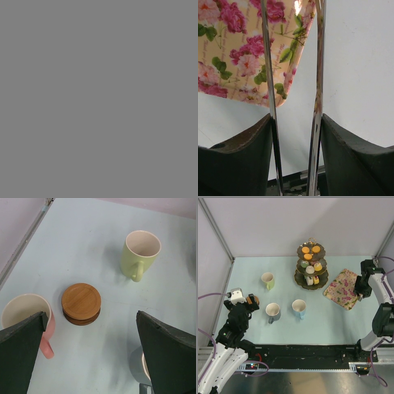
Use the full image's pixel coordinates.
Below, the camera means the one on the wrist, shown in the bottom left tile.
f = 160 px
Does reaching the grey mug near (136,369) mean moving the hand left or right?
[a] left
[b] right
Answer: [b]
